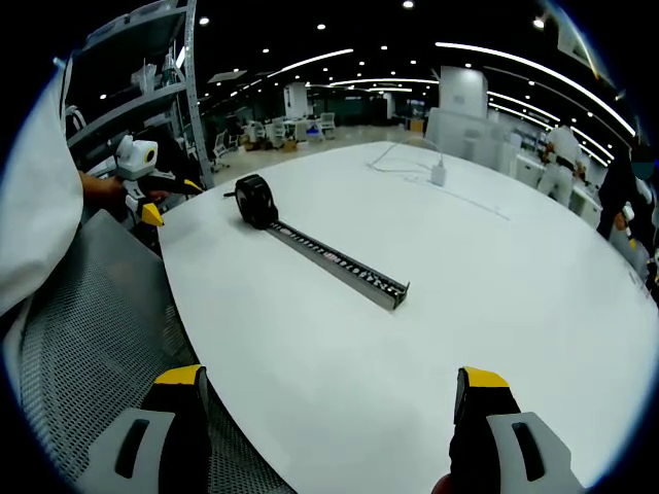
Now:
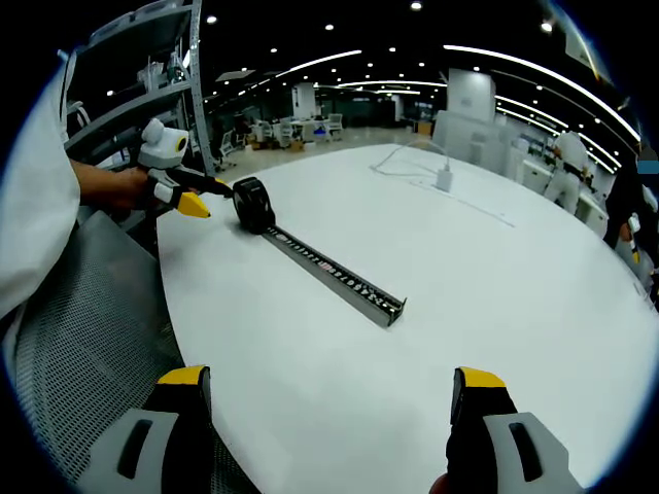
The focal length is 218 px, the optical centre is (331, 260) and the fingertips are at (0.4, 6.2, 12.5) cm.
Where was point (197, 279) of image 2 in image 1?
[201, 274]
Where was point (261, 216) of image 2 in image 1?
[263, 212]
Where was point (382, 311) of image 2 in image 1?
[387, 295]
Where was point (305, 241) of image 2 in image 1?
[309, 234]
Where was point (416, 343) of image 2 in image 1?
[418, 332]
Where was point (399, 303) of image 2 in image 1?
[403, 287]
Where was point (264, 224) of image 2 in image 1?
[267, 220]
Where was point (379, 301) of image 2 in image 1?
[384, 286]
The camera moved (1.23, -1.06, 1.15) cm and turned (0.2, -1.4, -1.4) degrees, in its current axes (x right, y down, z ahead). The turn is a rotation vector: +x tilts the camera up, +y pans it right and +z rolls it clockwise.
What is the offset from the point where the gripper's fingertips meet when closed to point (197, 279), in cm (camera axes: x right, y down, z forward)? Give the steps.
Match in image 1: (201, 274)
Lens distortion: too large to triangulate
Depth by eye: about 25.6 cm
Right of the camera: about -18.3 cm
Down from the camera: about 2.5 cm
From the fingertips = (right, down, depth) - fingertips = (-18.3, 2.5, 25.6) - (0.4, 6.2, 12.5) = (-18.7, -3.7, 13.1) cm
Is that point where the fingertips would close? no
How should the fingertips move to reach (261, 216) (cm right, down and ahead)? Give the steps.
Match in image 1: (263, 212)
Lens distortion: small
Corrected for the turn = (263, 212) rotated by (-0.2, 1.4, 1.4) degrees = (270, 212)
Disparity in x = 270 - 261 = 9 px, too small to triangulate
Depth by eye: about 32.8 cm
Right of the camera: about -11.2 cm
Down from the camera: about -7.0 cm
From the fingertips = (right, down, depth) - fingertips = (-11.2, -7.0, 32.8) - (0.4, 6.2, 12.5) = (-11.6, -13.2, 20.3) cm
Is that point where the fingertips would close? no
